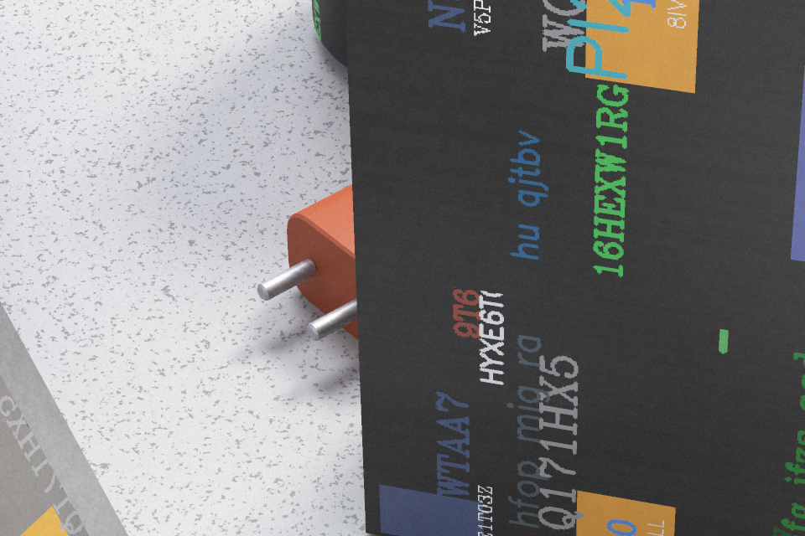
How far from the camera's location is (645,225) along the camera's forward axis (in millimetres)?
628

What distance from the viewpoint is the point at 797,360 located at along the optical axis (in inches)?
25.17

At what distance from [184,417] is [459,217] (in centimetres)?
12.3

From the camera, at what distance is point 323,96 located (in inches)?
32.71

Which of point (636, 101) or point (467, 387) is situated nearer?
point (636, 101)

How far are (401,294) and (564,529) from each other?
0.069 metres

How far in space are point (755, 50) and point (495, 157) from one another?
0.061m

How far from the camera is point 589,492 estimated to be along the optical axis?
67.8 cm

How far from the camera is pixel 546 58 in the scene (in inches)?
23.97

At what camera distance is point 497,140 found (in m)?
0.625

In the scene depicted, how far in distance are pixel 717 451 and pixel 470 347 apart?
2.18 inches

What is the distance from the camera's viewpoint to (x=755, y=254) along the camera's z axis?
0.625 meters

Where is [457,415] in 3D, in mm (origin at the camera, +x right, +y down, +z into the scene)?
(12, 31, 674)

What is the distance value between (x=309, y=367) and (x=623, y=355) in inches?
4.66

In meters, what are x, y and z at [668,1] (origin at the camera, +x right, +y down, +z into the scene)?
(0.050, -0.050, 0.593)

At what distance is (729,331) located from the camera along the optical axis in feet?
2.097

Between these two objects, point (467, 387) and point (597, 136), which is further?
point (467, 387)

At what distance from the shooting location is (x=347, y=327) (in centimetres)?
75.6

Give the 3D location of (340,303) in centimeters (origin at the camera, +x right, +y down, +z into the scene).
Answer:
(-1.5, 0.8, 75.4)

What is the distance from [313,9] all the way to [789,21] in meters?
0.274
